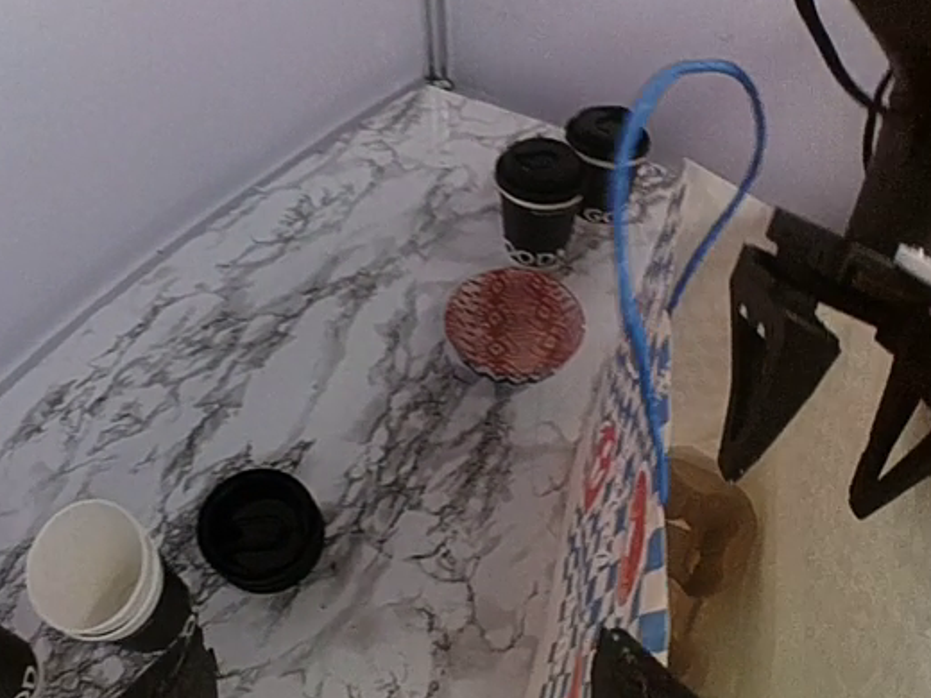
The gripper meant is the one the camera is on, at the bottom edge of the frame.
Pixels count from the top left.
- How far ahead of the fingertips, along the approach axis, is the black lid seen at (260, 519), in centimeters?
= 27.9
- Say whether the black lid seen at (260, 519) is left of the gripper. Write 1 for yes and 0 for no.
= 1
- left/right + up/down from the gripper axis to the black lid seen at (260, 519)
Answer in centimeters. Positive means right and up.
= -10.3, -20.5
